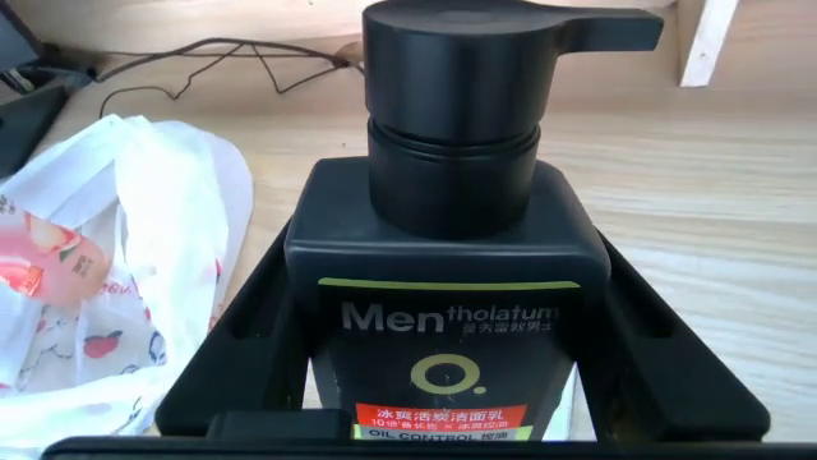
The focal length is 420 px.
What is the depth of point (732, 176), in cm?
26.0
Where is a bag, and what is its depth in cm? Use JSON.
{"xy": [134, 184], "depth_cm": 34.6}
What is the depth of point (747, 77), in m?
0.296
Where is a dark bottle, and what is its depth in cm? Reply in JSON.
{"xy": [449, 262], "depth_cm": 8.2}
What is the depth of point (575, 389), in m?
0.243
